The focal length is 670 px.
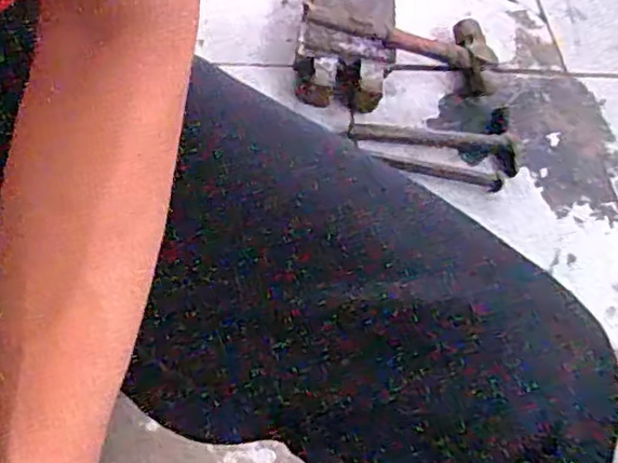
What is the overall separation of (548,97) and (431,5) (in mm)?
211

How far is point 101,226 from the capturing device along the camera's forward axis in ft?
0.884

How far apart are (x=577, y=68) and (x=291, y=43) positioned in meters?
0.404

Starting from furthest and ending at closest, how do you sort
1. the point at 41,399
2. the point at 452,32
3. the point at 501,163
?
the point at 452,32 → the point at 501,163 → the point at 41,399

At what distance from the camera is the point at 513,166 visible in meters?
0.862

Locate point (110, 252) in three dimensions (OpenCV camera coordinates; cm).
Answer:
(-8.3, 0.8, 27.4)

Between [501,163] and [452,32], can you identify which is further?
[452,32]

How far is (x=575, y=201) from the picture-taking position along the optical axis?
2.785 feet

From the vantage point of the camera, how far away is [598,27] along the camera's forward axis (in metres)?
0.998

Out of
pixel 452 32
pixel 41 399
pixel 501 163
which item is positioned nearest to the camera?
pixel 41 399

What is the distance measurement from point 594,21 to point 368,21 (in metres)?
0.365

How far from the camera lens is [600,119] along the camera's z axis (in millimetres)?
931

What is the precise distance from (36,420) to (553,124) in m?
0.804

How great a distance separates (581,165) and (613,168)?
36 mm

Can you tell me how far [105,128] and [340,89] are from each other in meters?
0.596

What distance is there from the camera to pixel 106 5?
9.70 inches

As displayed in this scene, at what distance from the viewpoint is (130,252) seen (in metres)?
0.281

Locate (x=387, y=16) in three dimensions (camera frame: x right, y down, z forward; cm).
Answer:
(10.3, -29.0, 88.8)

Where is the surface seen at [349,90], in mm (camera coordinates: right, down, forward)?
(48, -178, 831)

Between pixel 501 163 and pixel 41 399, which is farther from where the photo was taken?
pixel 501 163

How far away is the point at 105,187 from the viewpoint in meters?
0.267

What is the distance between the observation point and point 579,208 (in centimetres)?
85.0
